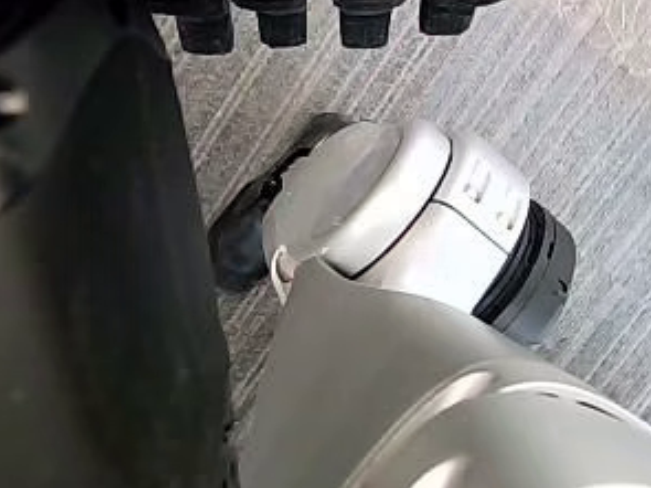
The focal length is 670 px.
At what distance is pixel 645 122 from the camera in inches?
22.25

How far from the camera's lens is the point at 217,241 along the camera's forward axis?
1.858ft

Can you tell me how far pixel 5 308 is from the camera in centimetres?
5.0

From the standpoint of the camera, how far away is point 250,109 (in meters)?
0.557

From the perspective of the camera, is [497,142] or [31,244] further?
[497,142]

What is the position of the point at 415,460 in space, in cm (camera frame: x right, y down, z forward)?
(1.6, 3.7, 12.1)

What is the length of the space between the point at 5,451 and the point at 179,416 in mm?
18

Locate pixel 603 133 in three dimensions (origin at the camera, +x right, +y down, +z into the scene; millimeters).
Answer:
(241, -96, 567)

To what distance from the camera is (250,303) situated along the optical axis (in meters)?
0.602

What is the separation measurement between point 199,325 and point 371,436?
0.079 metres

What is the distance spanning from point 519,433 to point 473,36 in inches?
19.24

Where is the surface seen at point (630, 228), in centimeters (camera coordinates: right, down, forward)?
(26.9, -1.5, 58.9)

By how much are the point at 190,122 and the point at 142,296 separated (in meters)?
0.519

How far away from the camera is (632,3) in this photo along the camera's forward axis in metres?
0.539

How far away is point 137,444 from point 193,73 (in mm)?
521

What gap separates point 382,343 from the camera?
18.2cm

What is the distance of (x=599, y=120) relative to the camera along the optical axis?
1.850ft

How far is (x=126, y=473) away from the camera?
0.063 m

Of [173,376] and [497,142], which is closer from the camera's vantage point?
[173,376]

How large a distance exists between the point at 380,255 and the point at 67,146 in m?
0.227
